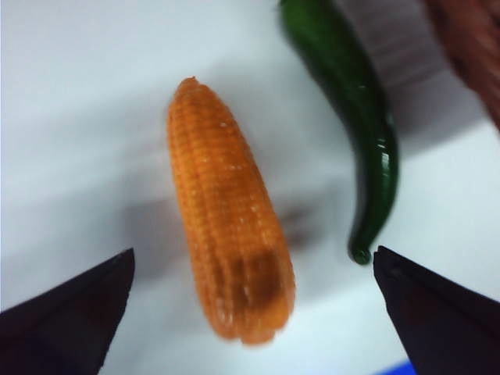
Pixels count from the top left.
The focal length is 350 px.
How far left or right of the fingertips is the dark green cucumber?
right by 4cm
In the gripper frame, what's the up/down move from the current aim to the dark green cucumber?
up by 8cm
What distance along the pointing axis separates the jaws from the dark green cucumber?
10cm
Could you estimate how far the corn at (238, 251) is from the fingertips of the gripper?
3cm
